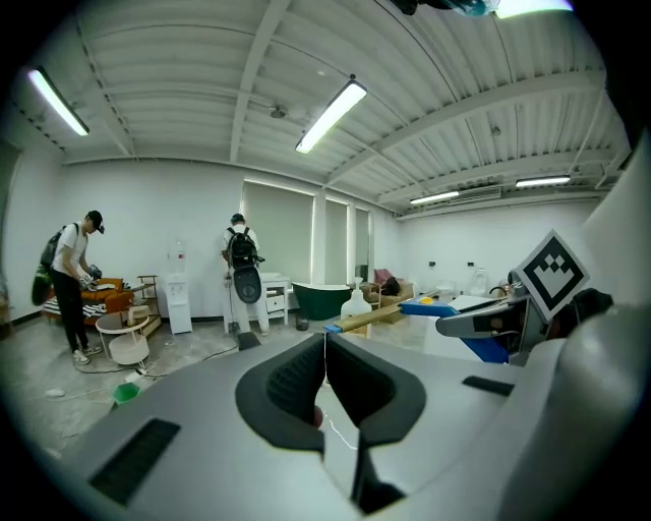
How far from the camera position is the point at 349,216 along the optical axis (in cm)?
417.9

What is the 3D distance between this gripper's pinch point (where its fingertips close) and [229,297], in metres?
2.401

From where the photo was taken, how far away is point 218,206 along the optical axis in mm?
2383

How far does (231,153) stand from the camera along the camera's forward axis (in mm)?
2021

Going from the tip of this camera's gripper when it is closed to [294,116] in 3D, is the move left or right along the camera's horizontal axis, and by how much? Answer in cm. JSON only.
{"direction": "left", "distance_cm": 34.9}

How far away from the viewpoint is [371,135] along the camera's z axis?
196.2 cm

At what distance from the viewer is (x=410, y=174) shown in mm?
2943

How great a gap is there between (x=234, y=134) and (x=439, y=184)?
4073mm

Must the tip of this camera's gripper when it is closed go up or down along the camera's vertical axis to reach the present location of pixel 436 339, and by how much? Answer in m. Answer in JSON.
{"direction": "down", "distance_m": 0.763}

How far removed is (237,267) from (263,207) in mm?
1660

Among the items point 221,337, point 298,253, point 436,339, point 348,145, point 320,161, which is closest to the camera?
point 436,339

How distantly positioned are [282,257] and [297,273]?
0.491 metres

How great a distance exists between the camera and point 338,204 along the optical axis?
400.0cm

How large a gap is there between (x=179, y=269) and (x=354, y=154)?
3433 mm

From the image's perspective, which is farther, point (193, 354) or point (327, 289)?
point (327, 289)

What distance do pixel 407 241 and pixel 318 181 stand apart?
3873 millimetres

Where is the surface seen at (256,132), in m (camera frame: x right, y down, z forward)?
(-1.017, -1.919, 1.871)

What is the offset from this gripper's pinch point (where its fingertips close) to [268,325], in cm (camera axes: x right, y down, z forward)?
(-85.7, 98.0, 207.5)

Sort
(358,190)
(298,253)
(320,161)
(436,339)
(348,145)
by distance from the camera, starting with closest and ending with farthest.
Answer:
(436,339)
(348,145)
(320,161)
(298,253)
(358,190)

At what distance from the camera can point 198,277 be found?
220.8 centimetres

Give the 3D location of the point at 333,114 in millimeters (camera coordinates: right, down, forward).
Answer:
(102, -1495, 1261)

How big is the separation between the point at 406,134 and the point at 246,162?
2660 mm

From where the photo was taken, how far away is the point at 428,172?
2739mm

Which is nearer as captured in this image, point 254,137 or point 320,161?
point 254,137

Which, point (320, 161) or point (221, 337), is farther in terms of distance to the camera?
point (320, 161)

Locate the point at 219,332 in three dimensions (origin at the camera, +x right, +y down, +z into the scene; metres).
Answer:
(-1.595, 1.142, 1.970)

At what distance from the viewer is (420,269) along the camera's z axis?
4807 mm
